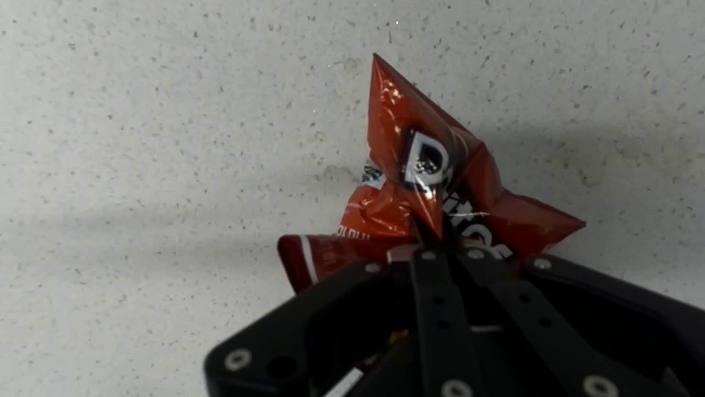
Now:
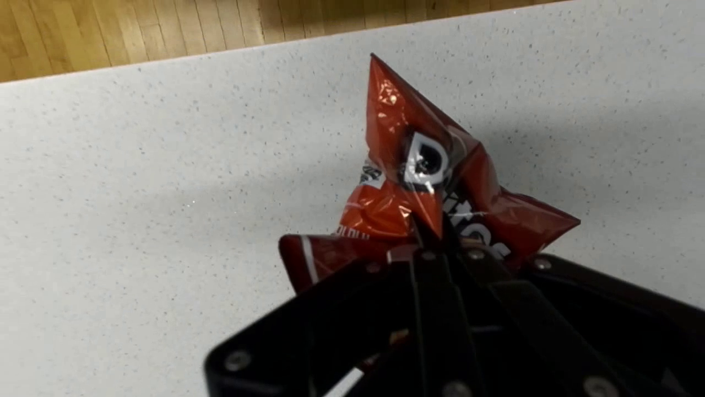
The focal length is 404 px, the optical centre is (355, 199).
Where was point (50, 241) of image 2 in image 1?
out of view
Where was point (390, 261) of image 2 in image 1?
on the gripper
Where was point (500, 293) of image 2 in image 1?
on the gripper
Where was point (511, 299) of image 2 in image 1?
on the gripper
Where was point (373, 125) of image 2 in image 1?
moved
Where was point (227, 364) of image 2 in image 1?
on the gripper
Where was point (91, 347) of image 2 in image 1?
out of view
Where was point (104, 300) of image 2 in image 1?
out of view
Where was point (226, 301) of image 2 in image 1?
[129, 109]
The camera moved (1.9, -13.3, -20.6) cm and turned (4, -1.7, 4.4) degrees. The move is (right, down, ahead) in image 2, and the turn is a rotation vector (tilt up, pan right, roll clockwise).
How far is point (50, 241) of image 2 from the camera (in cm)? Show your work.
Match in image 1: out of view, so can't triangulate
Depth ≈ 41.5 cm
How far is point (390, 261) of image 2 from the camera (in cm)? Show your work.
Match in image 1: it moves with the camera, so can't triangulate
Depth ≈ 13.4 cm
